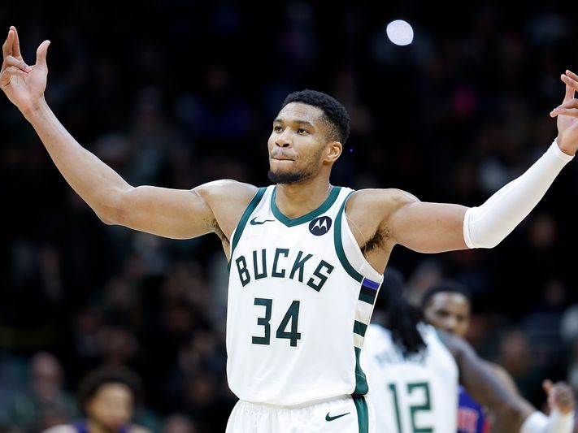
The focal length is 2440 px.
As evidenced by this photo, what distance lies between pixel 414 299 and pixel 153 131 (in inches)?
223

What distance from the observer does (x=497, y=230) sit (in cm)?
1033

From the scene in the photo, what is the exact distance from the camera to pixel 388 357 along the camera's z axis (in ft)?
47.9

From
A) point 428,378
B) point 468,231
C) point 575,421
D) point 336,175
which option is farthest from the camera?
point 336,175

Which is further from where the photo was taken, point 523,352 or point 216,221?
point 523,352

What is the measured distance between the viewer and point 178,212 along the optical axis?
11368 millimetres

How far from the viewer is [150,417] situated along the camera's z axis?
2303 cm

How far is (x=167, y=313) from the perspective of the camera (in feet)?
82.5

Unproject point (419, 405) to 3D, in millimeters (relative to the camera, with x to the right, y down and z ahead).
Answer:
(770, 1114, 14374)

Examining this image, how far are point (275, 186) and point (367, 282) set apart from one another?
841 millimetres

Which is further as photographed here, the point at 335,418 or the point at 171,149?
the point at 171,149

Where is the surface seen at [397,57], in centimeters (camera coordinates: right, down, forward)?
(123, -182, 2790)

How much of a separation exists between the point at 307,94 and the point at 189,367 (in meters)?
13.2

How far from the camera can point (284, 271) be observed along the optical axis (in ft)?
35.3

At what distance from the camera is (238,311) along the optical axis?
10.9 m

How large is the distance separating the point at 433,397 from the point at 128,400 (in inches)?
127

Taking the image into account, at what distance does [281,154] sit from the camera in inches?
432

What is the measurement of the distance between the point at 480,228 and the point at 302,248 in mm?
869

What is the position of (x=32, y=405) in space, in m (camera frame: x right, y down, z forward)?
(-2.40, 1.78, 22.94)

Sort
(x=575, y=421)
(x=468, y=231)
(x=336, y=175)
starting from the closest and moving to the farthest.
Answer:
1. (x=468, y=231)
2. (x=575, y=421)
3. (x=336, y=175)

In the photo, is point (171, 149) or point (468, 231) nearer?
point (468, 231)

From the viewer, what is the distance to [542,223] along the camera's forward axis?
2464cm

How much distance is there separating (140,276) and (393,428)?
38.0ft
